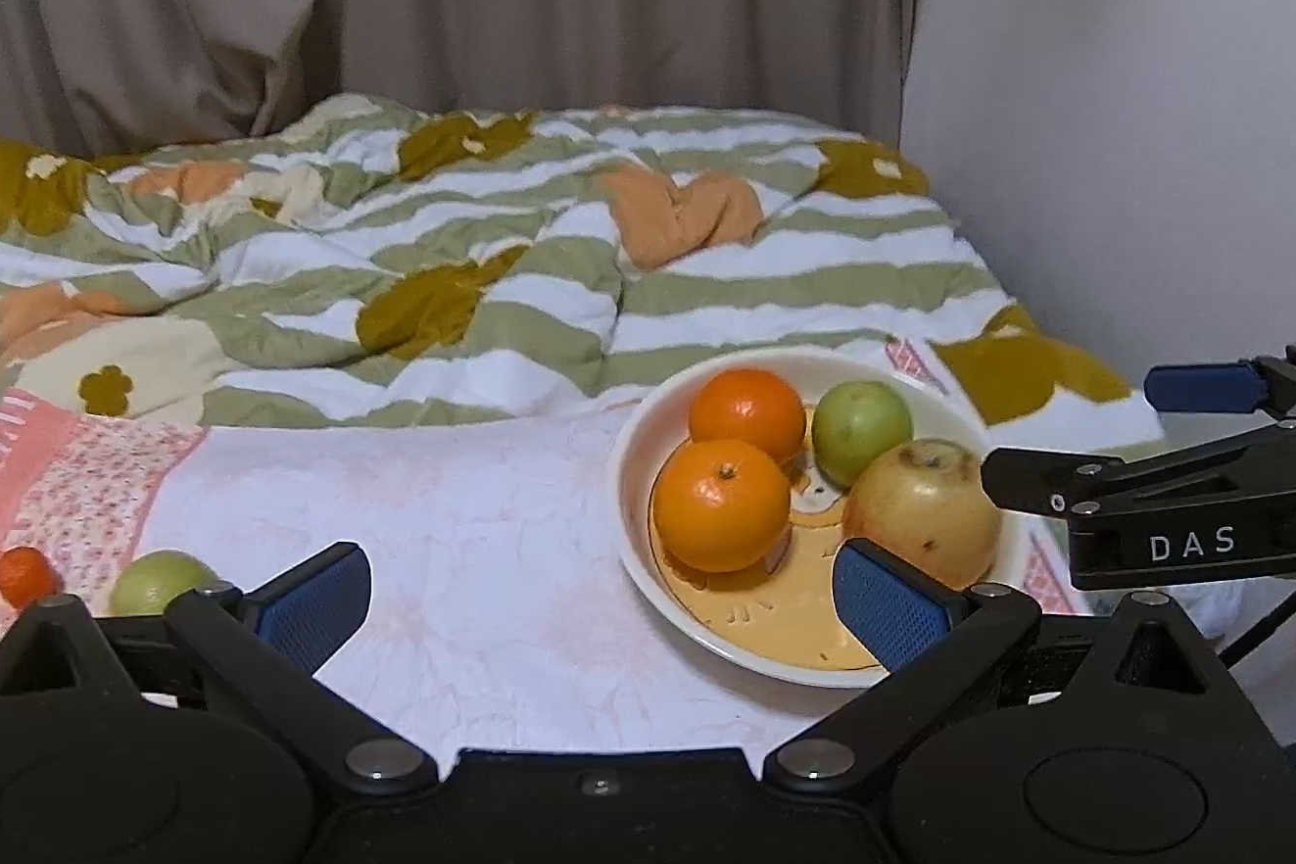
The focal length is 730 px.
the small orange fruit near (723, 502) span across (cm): 5.8
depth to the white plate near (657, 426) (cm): 36.3
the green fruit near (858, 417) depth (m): 0.333
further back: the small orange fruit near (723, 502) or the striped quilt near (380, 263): striped quilt
